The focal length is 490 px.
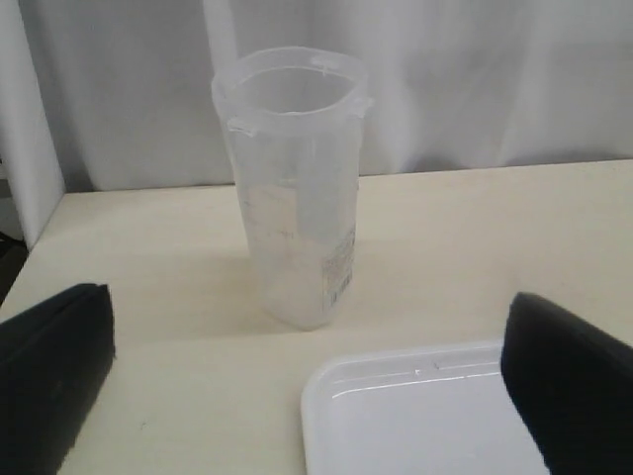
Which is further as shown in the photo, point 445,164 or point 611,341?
point 445,164

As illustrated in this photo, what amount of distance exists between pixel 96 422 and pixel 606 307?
1.121 feet

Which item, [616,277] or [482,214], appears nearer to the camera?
[616,277]

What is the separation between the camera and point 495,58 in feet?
1.35

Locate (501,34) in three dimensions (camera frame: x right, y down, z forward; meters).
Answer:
(0.152, -0.147, 0.398)

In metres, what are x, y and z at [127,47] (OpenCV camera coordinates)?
(-0.145, -0.129, 0.380)

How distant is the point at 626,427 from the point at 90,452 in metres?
0.28

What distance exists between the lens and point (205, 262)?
0.39 m

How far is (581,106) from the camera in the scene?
446 millimetres

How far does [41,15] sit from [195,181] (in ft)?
0.59

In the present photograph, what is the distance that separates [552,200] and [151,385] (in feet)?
1.18

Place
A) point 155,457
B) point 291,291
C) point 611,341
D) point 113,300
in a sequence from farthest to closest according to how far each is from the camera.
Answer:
point 113,300 → point 291,291 → point 155,457 → point 611,341

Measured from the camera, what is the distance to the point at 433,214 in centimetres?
42.8

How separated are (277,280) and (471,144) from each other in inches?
9.95

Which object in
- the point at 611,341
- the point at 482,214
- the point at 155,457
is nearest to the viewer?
the point at 611,341

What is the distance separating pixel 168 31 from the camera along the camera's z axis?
0.37 metres

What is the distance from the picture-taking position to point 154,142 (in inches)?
17.22

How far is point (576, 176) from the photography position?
0.47 m

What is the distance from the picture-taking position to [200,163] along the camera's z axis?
1.493 ft

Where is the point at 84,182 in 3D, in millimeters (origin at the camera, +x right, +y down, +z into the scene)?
(-218, -31, 465)

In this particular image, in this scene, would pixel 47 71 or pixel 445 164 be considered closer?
pixel 47 71

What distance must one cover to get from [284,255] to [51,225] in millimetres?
256

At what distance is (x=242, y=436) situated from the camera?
0.28 meters
